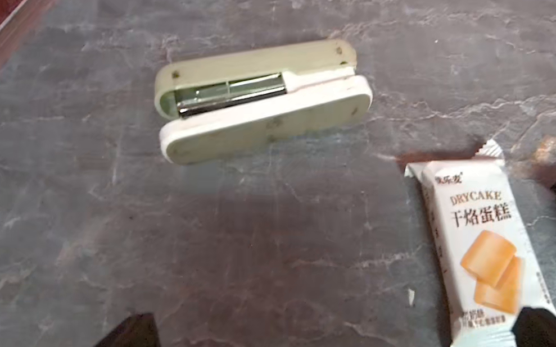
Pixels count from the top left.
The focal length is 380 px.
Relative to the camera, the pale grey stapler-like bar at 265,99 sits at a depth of 18 centimetres.
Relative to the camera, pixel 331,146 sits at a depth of 20 centimetres.
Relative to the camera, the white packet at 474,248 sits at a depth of 17 centimetres.
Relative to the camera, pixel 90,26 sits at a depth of 23 centimetres.
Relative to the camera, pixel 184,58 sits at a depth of 22 centimetres.
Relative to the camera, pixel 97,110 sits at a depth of 21 centimetres.
